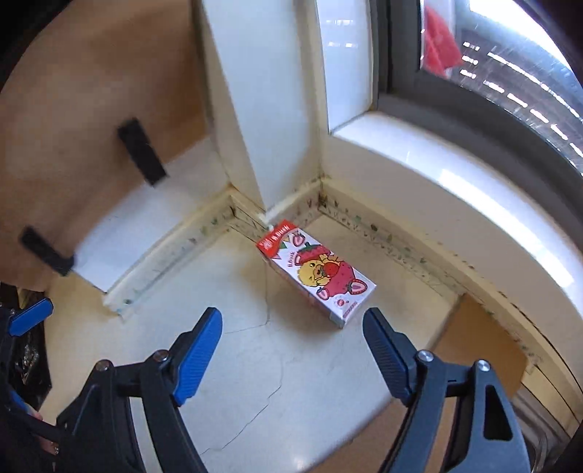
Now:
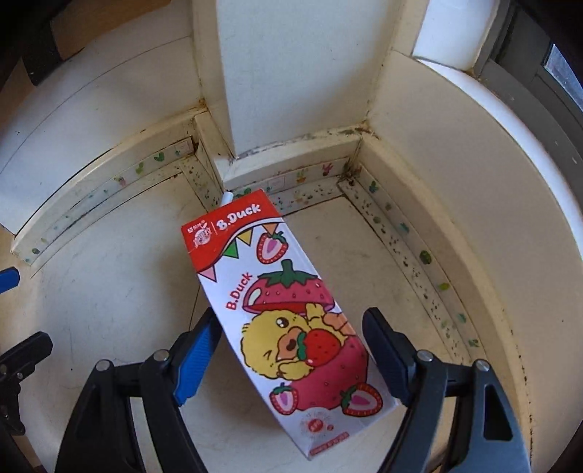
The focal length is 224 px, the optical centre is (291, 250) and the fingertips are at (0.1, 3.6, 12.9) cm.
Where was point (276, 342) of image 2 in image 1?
[312, 273]
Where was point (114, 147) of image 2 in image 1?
[184, 220]
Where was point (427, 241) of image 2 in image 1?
[371, 220]
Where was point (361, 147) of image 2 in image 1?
[323, 186]
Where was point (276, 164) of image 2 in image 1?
[285, 208]
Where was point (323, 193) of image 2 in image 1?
[312, 216]
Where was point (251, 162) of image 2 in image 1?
[274, 211]
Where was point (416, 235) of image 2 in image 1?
[365, 218]
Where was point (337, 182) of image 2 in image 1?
[318, 208]
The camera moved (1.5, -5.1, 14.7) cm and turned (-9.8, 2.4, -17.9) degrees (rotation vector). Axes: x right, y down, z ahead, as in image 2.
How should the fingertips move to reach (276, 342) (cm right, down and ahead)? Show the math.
Same point in image 1: (312, 273)
Lens distortion: small
Corrected for the turn = (312, 273) rotated by (9.8, -2.4, 17.9) degrees = (301, 239)
Shift in y = 239 - 342 = -103 px
Pixels from centre = 239 - 250 = -11 px
Depth = (focal length × move down - pixels from centre × move ahead) / shift = (224 × (-5.1) - (-11) × 14.7) / (-103) = (-1142.4 - (-161.7)) / (-103) = -980.7 / (-103) = 9.5 cm
Right of the camera ≈ -0.7 cm
Down from the camera ≈ 4.2 cm
From the fingertips = (right, down, depth) - fingertips = (-0.7, 4.2, 9.5) - (0.1, 3.6, 12.9) = (-0.8, 0.6, -3.4) cm
Between the fingers? maybe
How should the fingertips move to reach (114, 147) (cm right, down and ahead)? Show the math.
Same point in image 1: (184, 220)
Lens distortion: too large to triangulate
Estimated depth ≈ 13.0 cm
Right of the camera ≈ -15.1 cm
Down from the camera ≈ -8.8 cm
From the fingertips = (right, down, depth) - fingertips = (-15.1, -8.8, 13.0) - (0.1, 3.6, 12.9) = (-15.2, -12.4, 0.1) cm
Between the fingers? no
